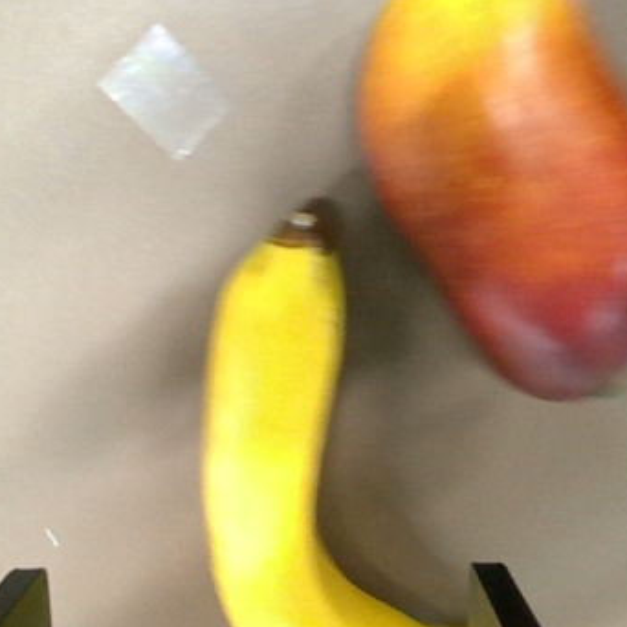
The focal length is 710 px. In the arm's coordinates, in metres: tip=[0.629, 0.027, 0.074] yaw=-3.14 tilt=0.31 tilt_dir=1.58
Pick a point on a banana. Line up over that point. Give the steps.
Banana: pixel (268, 418)
Where the gripper would land: (271, 477)
Gap right in the image: about 0.000 m
Gap up in the image: about 0.019 m
Image right, in the arm's axes = (cos(yaw), sin(yaw)) = (cos(-3.14), sin(-3.14)) = (-1.000, -0.002)
Image up, in the arm's axes = (-sin(yaw), cos(yaw)) = (0.002, -1.000)
Move = gap right * image right + gap up * image up = 0.000 * (-1.000, -0.002) + 0.019 * (0.002, -1.000) = (0.000, -0.019) m
Goal = tip + move = (0.629, 0.027) + (0.000, -0.019) = (0.629, 0.008) m
Length of the move = sqrt(0.000^2 + (-0.019)^2) = 0.019 m
Lined up to begin with (within 0.02 m)? 0.019 < 0.02, so yes
